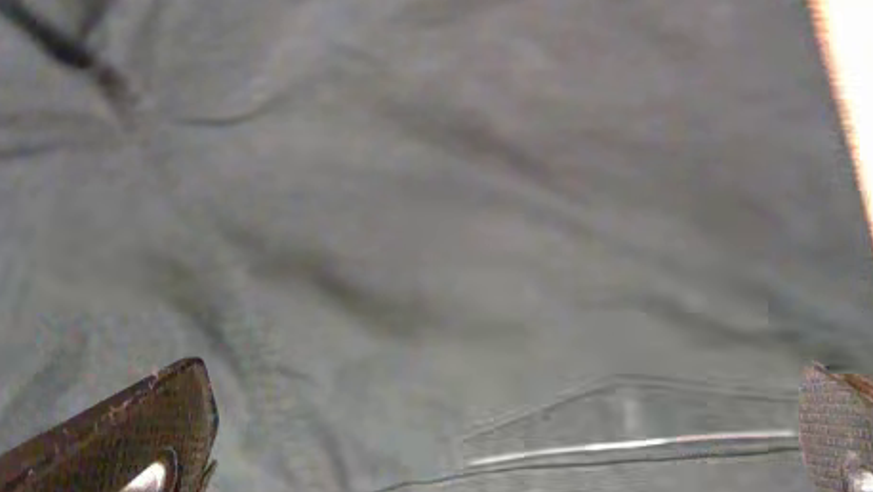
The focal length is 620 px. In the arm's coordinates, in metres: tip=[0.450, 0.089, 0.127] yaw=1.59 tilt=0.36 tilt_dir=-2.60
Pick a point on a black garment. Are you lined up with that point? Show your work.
Black garment: pixel (378, 130)
Going straight down, the gripper lands at: (588, 217)
Gap right in the picture ≈ -0.082 m
Gap up in the picture ≈ 0.030 m
Picture right, in the arm's axes = (cos(yaw), sin(yaw)) = (cos(1.59), sin(1.59)) = (-0.019, 1.000)
Picture up, in the arm's axes = (-sin(yaw), cos(yaw)) = (-1.000, -0.019)
Move = gap right · picture right + gap up · picture up = -0.082 · (-0.019, 1.000) + 0.030 · (-1.000, -0.019) = (-0.028, -0.083) m
New position = tip + move = (0.450, 0.089) + (-0.028, -0.083) = (0.422, 0.006) m
Distance to move = √((-0.028)² + (-0.083)²) = 0.088 m
Lined up (within 0.02 m)? 0.088 ≥ 0.02, so no
